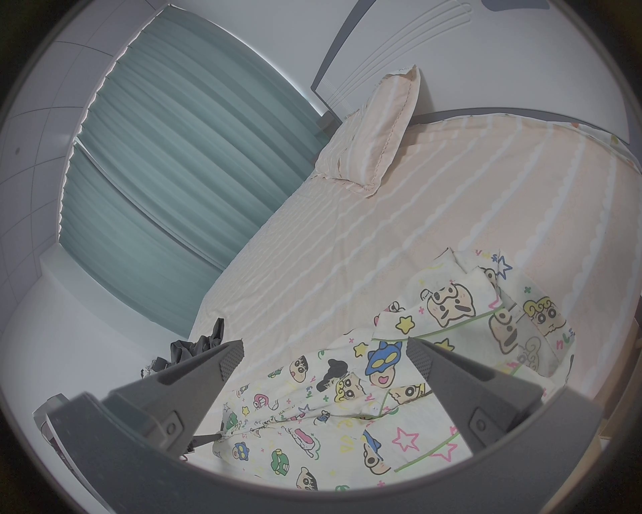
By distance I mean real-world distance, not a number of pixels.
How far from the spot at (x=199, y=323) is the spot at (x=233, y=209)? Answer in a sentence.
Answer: The distance from the spot at (x=233, y=209) to the spot at (x=199, y=323) is 1012 millimeters.
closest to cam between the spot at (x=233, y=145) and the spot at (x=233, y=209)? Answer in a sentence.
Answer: Of the spot at (x=233, y=145) and the spot at (x=233, y=209), nearest the camera position is the spot at (x=233, y=145).
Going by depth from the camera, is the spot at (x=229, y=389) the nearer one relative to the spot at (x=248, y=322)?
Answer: Yes.
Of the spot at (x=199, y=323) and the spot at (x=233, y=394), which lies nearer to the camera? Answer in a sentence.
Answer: Between the spot at (x=199, y=323) and the spot at (x=233, y=394), the one more in the foreground is the spot at (x=233, y=394).
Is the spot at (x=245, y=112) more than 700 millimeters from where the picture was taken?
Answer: Yes.
